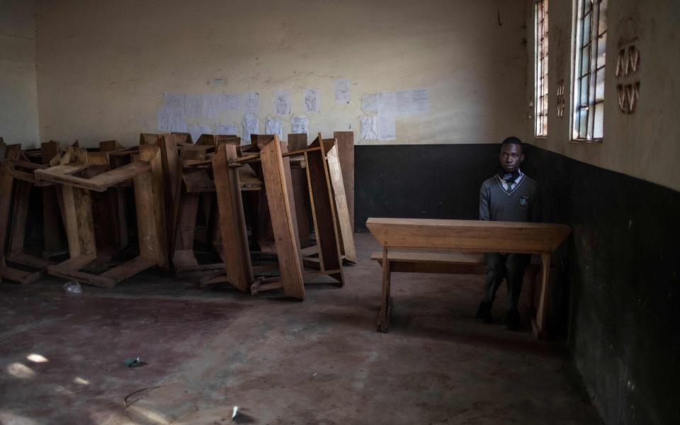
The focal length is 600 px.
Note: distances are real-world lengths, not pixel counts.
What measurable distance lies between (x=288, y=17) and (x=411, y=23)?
1.72m

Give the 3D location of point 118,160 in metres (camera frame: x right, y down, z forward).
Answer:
(-2.64, -0.62, 7.13)

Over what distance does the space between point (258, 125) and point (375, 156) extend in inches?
69.3

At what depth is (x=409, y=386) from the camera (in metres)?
3.50

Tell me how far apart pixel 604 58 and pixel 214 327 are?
3266 millimetres

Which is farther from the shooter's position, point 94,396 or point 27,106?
point 27,106

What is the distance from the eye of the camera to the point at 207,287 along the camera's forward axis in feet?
18.9

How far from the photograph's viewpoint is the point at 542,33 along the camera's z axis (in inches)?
256

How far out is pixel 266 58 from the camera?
8523mm

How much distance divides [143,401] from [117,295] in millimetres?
2407

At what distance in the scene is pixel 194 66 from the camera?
867 cm

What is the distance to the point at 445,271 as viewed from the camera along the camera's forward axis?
4.72 meters

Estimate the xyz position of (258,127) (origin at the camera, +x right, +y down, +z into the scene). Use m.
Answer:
(-1.17, -1.22, 8.62)

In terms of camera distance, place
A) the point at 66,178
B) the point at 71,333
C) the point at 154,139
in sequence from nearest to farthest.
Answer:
the point at 71,333 → the point at 66,178 → the point at 154,139

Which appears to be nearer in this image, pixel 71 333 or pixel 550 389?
pixel 550 389

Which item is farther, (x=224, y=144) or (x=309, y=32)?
(x=309, y=32)

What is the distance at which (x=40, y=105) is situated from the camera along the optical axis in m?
9.09

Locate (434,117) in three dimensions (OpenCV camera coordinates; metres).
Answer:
(1.29, -1.29, 8.17)

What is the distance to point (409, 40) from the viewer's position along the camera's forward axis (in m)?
8.13

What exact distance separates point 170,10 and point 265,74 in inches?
66.2

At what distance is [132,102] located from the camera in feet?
29.2

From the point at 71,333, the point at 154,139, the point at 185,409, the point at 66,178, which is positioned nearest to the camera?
the point at 185,409

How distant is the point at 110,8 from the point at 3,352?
6.25m
